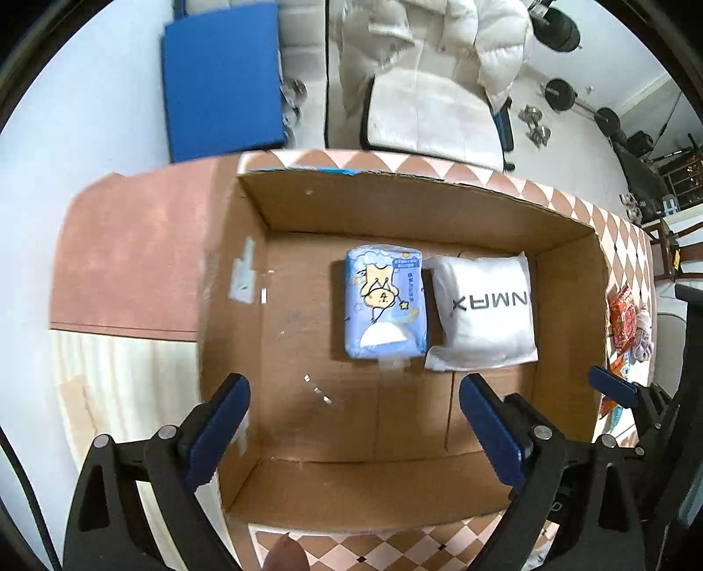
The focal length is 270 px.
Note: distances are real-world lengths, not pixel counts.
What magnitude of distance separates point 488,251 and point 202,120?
0.701m

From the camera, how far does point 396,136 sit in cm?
63.4

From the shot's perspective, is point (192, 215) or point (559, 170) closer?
point (192, 215)

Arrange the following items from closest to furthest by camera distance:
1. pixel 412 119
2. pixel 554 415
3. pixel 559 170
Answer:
pixel 554 415 → pixel 412 119 → pixel 559 170

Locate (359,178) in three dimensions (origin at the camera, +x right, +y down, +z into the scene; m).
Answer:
(0.003, -0.088, 0.185)

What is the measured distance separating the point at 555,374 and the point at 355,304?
0.239m

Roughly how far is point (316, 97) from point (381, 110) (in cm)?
20.1

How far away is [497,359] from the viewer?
241mm

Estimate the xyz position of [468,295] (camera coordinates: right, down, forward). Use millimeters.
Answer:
(104, -2, 233)

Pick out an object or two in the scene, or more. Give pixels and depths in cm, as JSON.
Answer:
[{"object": "blue tissue pack", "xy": [385, 303], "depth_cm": 25.2}, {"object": "white pouch", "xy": [483, 312], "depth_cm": 23.2}]

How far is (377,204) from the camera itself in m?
0.219

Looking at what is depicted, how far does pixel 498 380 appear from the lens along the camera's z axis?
27.5 centimetres

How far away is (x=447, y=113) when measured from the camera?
0.660m

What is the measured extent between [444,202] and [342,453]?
27.9 centimetres

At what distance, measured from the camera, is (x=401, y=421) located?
10.85 inches

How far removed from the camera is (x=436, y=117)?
654 millimetres

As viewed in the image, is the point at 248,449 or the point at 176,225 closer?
the point at 248,449

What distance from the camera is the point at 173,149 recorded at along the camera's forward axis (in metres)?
0.507
